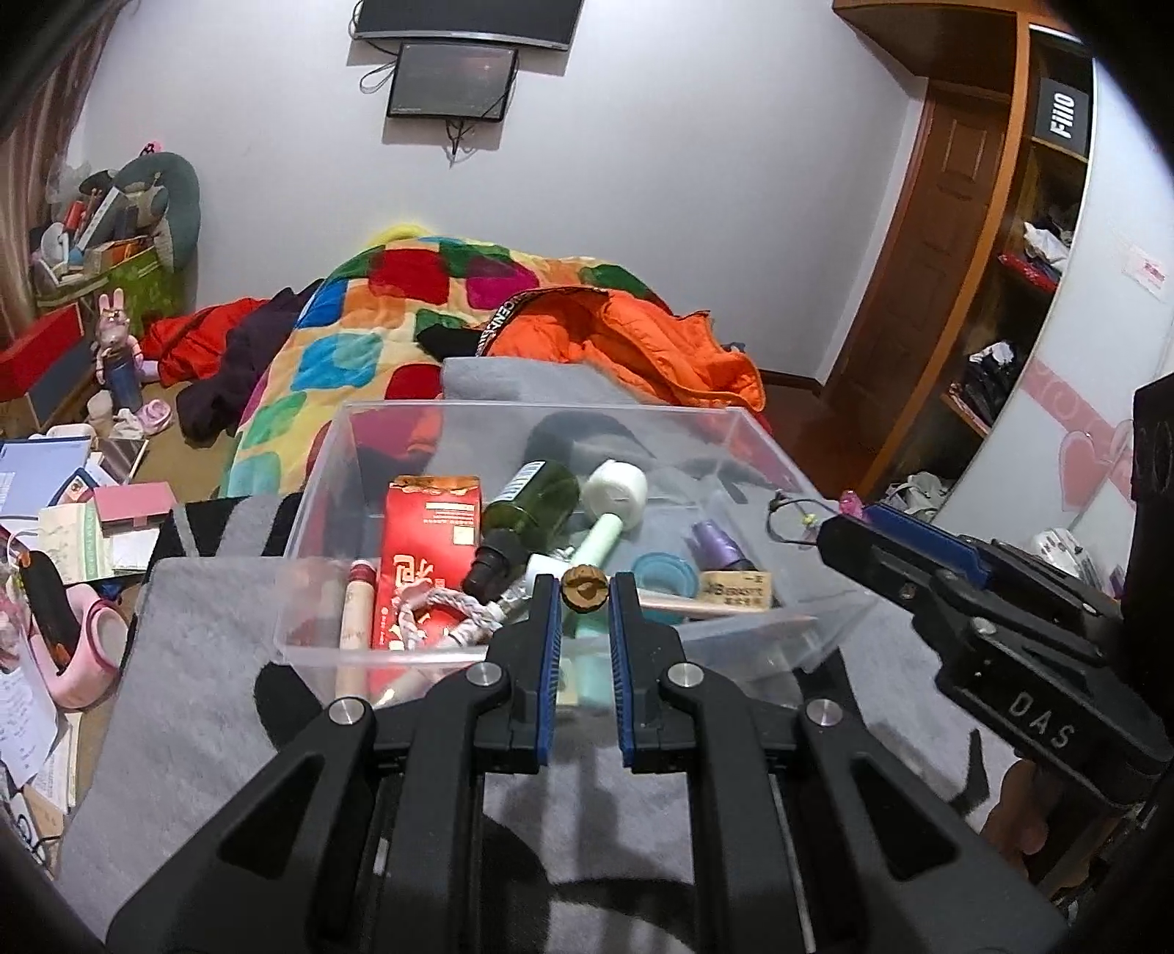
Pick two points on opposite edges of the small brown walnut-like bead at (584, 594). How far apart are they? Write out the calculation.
Real size: about 1.5 cm
Endpoints: (584, 565), (584, 613)
Size in the image = 613 - 565 = 48 px
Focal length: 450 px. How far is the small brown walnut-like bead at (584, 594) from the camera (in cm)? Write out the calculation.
Depth = focal length * real size / size in the image = 450 * 1.5 / 48 = 14.1 cm
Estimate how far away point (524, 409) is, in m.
0.252
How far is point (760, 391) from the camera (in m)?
0.578
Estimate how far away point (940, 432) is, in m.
1.230
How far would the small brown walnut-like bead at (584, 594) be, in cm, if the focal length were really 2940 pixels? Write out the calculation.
Depth = focal length * real size / size in the image = 2940 * 1.5 / 48 = 91.9 cm
